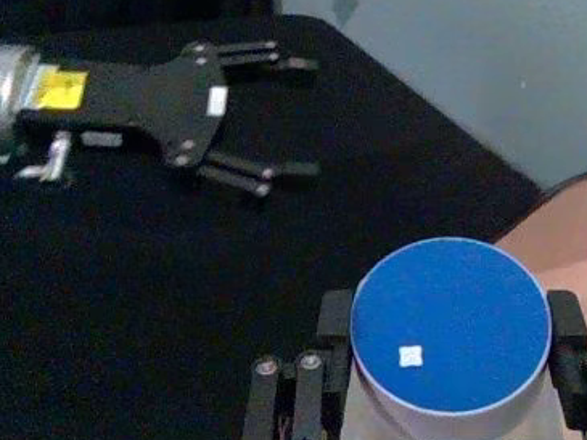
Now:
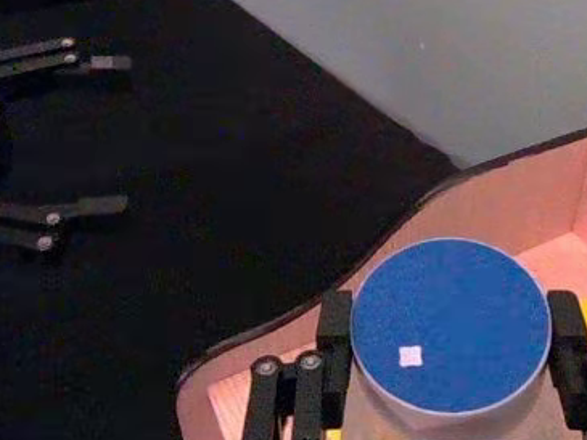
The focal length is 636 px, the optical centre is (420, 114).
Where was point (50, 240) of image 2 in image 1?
[266, 188]
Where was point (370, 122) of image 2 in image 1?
[466, 148]
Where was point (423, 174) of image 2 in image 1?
[514, 195]
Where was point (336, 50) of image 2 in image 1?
[438, 83]
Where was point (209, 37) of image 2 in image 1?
[323, 62]
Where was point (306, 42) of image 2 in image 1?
[408, 74]
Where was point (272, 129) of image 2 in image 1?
[382, 144]
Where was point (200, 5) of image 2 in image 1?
[313, 34]
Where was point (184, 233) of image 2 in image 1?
[313, 218]
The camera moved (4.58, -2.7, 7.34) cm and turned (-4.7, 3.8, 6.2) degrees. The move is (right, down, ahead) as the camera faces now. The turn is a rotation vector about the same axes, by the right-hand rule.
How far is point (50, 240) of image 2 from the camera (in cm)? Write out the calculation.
Match in image 1: (266, 188)
Lens distortion: small
Without the rotation = (266, 188) rotated by (4.7, -3.8, -6.2) degrees = (228, 155)
Shift in x = 228 - 50 = 178 px
Pixels from centre = 228 - 420 = -192 px
Depth = (focal length · move right - pixels from centre · move ahead) / shift = (636 · 4.58 - (-192) · 7.34) / 178 = (2912.88 - (-1409.28)) / 178 = 4322.16 / 178 = 24.3 cm
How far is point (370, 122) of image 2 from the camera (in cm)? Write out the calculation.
Match in image 1: (466, 148)
Lens distortion: small
Without the rotation = (466, 148) rotated by (4.7, -3.8, -6.2) degrees = (424, 93)
Shift in x = 424 - 370 = 54 px
Pixels from centre = 424 - 420 = 4 px
Depth = (focal length · move right - pixels from centre · move ahead) / shift = (636 · 4.58 - 4 · 7.34) / 54 = (2912.88 - 29.36) / 54 = 2883.52 / 54 = 53.4 cm
